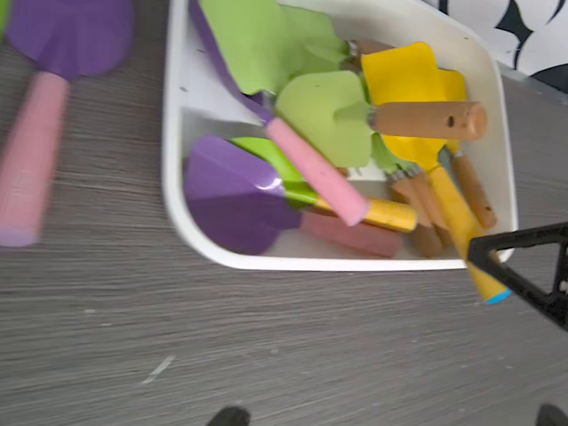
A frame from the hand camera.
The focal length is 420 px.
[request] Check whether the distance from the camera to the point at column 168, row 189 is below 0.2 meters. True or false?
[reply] false
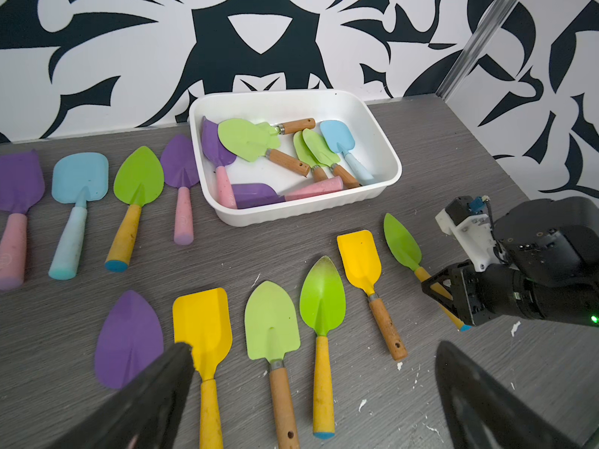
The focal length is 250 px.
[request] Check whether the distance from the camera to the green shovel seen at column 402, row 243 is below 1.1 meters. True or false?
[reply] true
